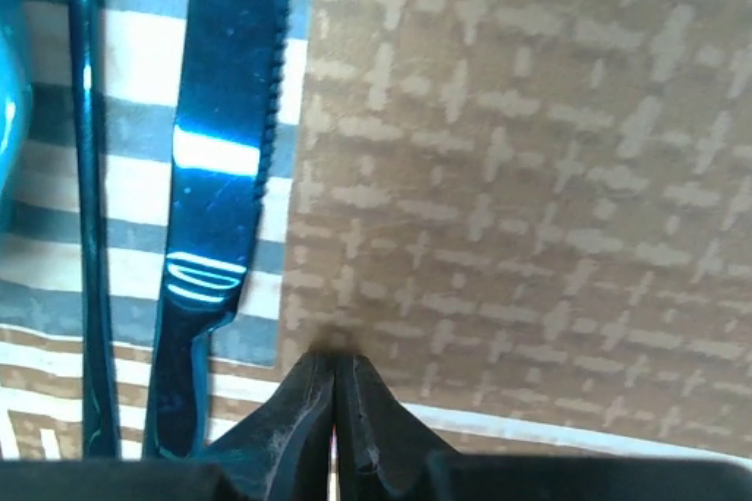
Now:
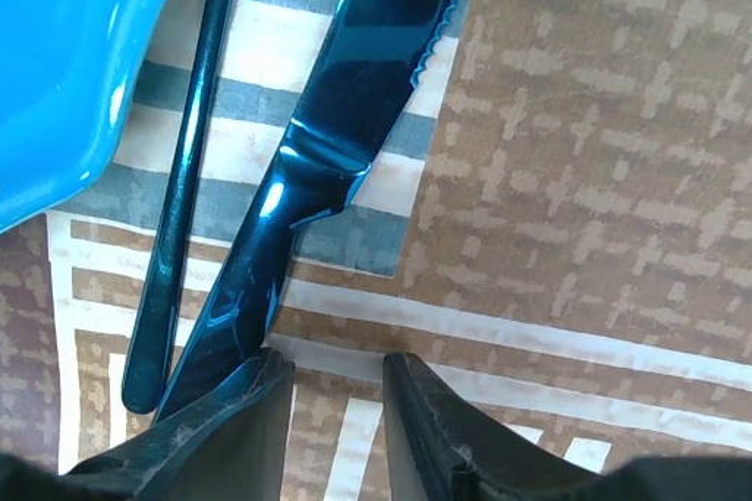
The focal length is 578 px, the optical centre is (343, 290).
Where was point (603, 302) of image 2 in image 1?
[466, 385]
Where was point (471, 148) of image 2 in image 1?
[320, 265]
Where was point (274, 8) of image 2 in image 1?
[126, 159]
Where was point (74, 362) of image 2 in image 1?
[11, 435]
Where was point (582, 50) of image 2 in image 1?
[405, 185]
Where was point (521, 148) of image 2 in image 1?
[365, 264]
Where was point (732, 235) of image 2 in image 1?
[573, 329]
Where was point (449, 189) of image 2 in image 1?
[308, 297]
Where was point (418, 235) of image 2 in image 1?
[288, 333]
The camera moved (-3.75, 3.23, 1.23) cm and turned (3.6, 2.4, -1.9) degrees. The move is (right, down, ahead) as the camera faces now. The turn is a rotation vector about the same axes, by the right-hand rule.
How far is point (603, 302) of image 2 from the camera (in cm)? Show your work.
In image 1: (466, 385)
Lens distortion: small
With the camera's turn undone = (466, 385) rotated by (-3.6, -2.4, 1.9) degrees = (438, 425)
Disparity in x = 438 − 603 = -165 px
Pixels from centre = 438 − 343 = 95 px
Depth = (focal length × move right − pixels from centre × move ahead) ÷ disparity = (578 × (-3.75) − 95 × 1.23) ÷ (-165) = (-2167.5 − 116.85) ÷ (-165) = -2284.35 ÷ (-165) = 13.8 cm
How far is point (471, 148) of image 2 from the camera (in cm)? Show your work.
In image 1: (320, 265)
Lens distortion: small
With the camera's turn undone = (320, 265) rotated by (-3.6, -2.4, 1.9) degrees = (296, 300)
Disparity in x = 296 − 471 = -175 px
Pixels from centre = 296 − 343 = -47 px
Depth = (focal length × move right − pixels from centre × move ahead) ÷ disparity = (578 × (-3.75) − (-47) × 1.23) ÷ (-175) = (-2167.5 − (-57.81)) ÷ (-175) = -2109.69 ÷ (-175) = 12.1 cm
